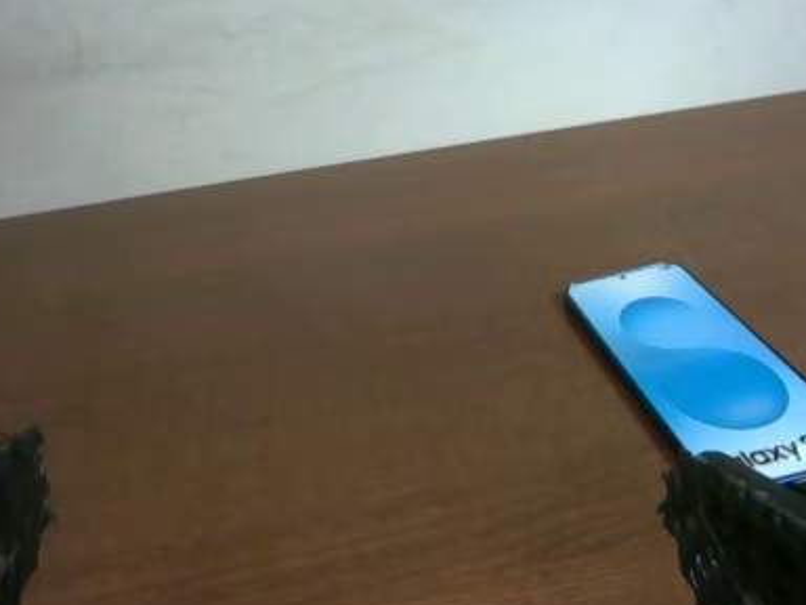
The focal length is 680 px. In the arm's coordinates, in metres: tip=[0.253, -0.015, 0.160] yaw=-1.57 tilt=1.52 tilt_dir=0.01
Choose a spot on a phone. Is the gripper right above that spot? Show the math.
Phone: pixel (723, 372)
Spot straight below the gripper: below the picture
Error right in the picture: about 0.151 m
Error up in the picture: about 0.193 m
Picture right, in the arm's axes = (cos(yaw), sin(yaw)) = (cos(-1.57), sin(-1.57)) = (0.001, -1.000)
Picture up, in the arm's axes = (-sin(yaw), cos(yaw)) = (1.000, 0.001)
Move = error right * picture right + error up * picture up = 0.151 * (0.001, -1.000) + 0.193 * (1.000, 0.001) = (0.193, -0.151) m
Goal = tip + move = (0.253, -0.015) + (0.193, -0.151) = (0.446, -0.166) m
Distance to move = sqrt(0.193^2 + (-0.151)^2) = 0.245 m
Lined up (within 0.02 m)? 0.245 >= 0.02, so no
